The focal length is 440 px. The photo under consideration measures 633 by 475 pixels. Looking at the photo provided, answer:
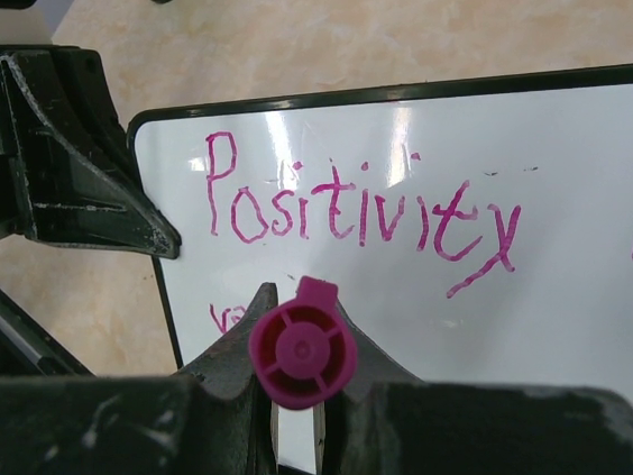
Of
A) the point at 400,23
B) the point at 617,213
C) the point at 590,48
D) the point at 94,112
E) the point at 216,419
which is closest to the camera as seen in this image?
the point at 216,419

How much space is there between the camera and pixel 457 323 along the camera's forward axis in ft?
0.583

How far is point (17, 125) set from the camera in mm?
212

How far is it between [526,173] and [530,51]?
0.200 meters

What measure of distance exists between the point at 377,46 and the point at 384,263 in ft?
0.785

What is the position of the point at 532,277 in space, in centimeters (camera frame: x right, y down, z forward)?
(7.8, 1.5, 15.8)

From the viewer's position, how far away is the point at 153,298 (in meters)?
0.371

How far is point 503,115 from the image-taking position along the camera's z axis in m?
0.146

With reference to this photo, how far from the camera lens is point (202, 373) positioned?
0.250ft

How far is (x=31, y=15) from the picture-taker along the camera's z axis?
23.0 centimetres

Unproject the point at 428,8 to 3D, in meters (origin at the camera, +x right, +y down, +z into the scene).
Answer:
(0.089, -0.182, 0.346)

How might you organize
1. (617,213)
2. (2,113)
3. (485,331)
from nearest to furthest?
(617,213)
(485,331)
(2,113)

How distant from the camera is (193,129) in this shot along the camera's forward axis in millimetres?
206

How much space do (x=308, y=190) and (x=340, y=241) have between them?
0.026 meters

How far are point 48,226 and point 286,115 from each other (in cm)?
15.4

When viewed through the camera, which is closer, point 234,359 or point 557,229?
point 234,359

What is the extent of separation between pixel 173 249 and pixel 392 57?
0.230 m

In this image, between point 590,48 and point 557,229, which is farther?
point 590,48

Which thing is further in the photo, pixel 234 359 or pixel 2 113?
pixel 2 113

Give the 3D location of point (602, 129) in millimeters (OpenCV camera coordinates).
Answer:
(88, -33, 135)

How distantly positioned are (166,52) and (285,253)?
36.7cm

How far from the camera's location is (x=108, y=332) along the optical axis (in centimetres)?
38.0

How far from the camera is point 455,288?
17.3 cm
